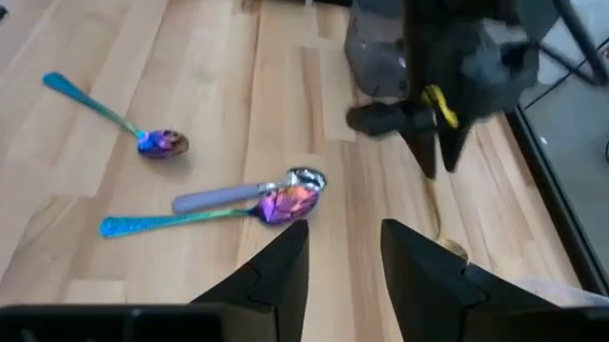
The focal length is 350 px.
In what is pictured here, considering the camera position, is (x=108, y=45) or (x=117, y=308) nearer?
(x=117, y=308)

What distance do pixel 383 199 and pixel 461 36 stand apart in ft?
0.63

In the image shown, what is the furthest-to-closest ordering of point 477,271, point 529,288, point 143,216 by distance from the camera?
point 529,288
point 143,216
point 477,271

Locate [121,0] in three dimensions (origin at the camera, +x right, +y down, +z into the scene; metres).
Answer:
(-0.262, -0.244, 0.504)

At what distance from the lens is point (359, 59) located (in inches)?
18.83

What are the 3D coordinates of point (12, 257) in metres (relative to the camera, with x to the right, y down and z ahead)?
(-0.244, 0.073, 0.298)

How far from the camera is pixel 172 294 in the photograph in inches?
12.02

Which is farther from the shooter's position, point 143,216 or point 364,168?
point 364,168

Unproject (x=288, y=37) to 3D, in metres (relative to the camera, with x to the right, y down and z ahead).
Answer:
(-0.023, -0.204, 0.532)

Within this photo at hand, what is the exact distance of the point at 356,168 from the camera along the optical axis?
41.9cm

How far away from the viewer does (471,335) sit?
5.9 centimetres

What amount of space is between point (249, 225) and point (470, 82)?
0.24 metres

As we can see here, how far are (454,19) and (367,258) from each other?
23.4cm

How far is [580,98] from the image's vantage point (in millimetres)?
2063

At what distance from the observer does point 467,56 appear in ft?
0.93

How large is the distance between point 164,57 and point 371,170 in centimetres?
30.4

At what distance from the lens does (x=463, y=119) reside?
306mm

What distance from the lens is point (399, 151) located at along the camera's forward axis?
0.45 m

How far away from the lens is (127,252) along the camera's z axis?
318mm

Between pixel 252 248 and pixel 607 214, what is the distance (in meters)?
1.92

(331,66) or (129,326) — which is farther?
(331,66)

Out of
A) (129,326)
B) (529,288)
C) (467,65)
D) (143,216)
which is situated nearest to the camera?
(129,326)

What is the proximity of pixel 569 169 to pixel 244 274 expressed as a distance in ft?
6.92
